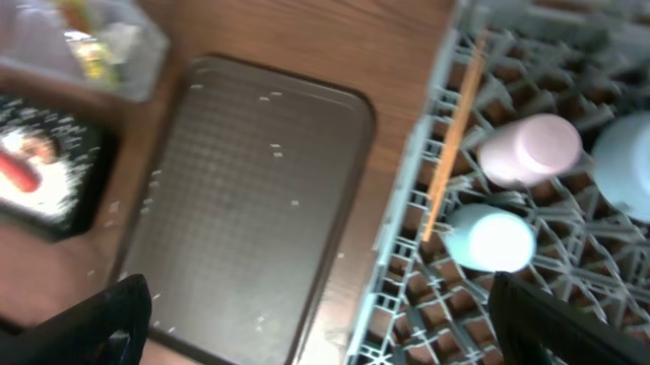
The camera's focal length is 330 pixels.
Question: How far do I need to slide sideways to line up with the light blue cup at pixel 622,148? Measure in meters. No need to be exact. Number only. Use signs: + is right.
Answer: 0.29

Question: what depth is the light blue cup at pixel 622,148 at
Measure in meters. No need to be exact. Number only.
Answer: 0.32

Question: How far is the pink cup at pixel 531,151 displaced sideways from the gripper fingers? Measure in meters. No need to be exact. Number only. Count right as positive.
Answer: 0.20

Question: Going 0.47 m along the direction the fingers point: short of the pink cup at pixel 531,151 still? Reply YES or NO.
Answer: NO.

